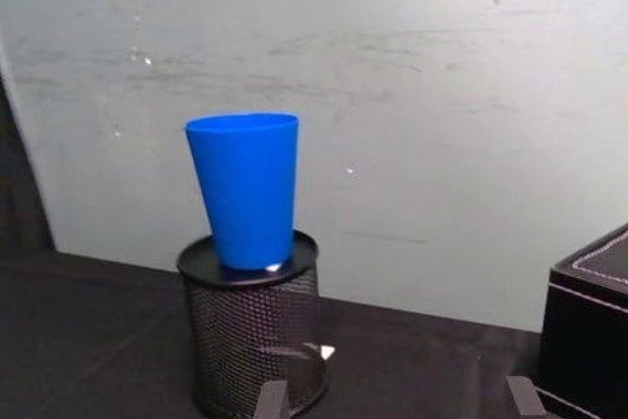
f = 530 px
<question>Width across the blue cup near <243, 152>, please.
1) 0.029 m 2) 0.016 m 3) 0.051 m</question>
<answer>3) 0.051 m</answer>
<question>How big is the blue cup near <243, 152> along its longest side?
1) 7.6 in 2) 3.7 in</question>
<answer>2) 3.7 in</answer>
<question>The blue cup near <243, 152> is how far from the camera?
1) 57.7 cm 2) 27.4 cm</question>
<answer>2) 27.4 cm</answer>
